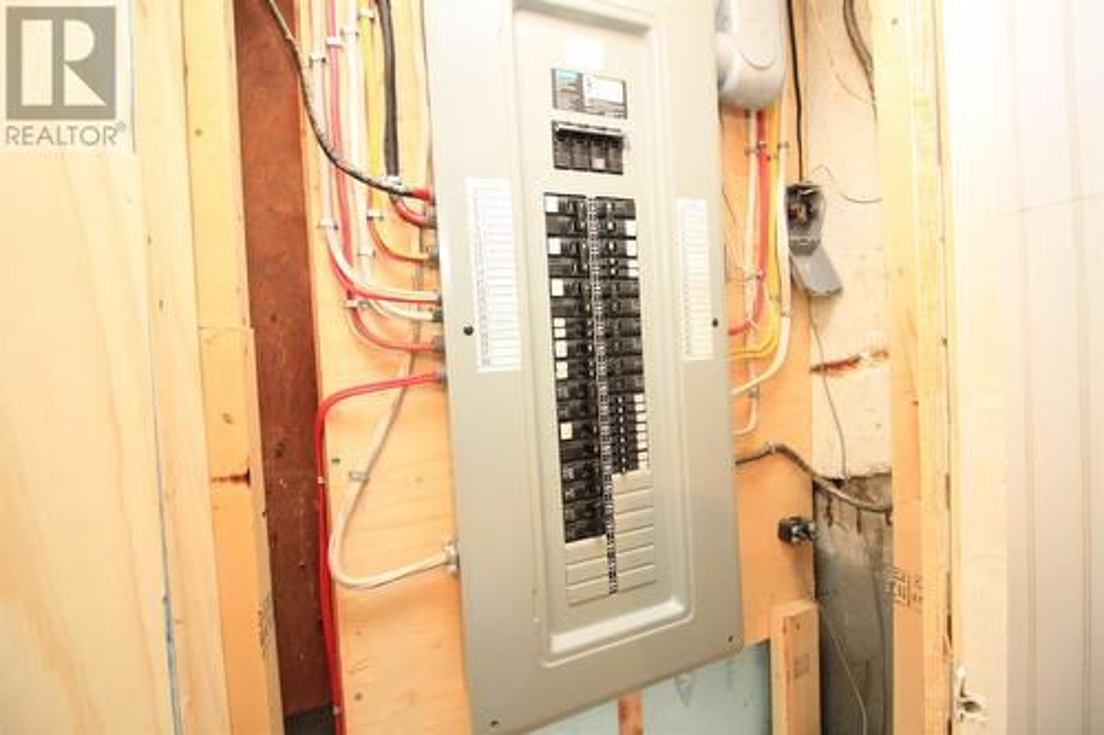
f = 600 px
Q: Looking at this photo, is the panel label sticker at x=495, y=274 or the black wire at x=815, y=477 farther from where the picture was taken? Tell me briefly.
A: The black wire is farther.
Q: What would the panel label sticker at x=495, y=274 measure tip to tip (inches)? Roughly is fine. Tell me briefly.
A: Best guess, 8 in.
